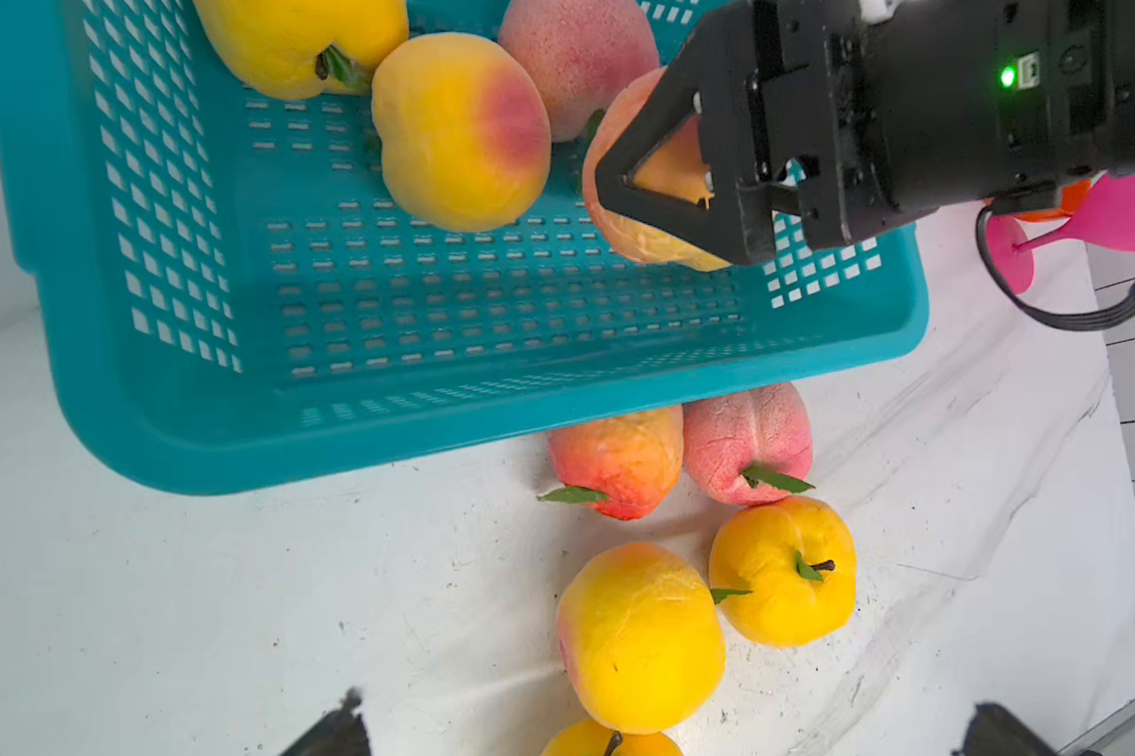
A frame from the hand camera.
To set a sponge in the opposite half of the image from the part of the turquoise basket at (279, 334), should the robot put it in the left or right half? right
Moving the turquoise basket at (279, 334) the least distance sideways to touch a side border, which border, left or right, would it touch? left
